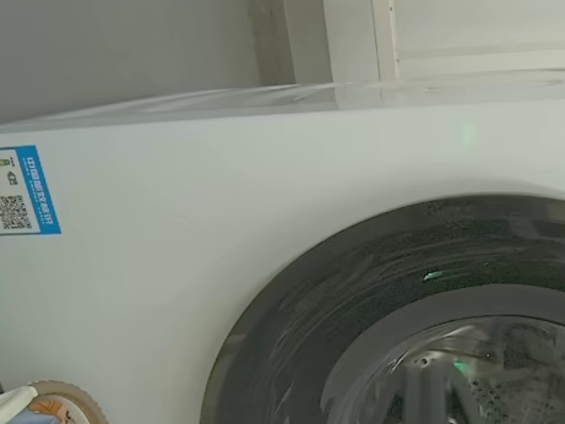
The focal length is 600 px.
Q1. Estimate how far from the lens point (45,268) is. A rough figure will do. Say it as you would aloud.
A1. Fifty centimetres.

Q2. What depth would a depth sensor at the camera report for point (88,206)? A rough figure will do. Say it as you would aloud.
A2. Forty-seven centimetres.

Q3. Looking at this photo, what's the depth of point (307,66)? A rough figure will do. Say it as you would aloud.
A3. Ninety-two centimetres.

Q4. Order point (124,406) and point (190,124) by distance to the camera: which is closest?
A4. Point (190,124).

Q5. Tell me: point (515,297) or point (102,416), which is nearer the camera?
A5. Point (515,297).

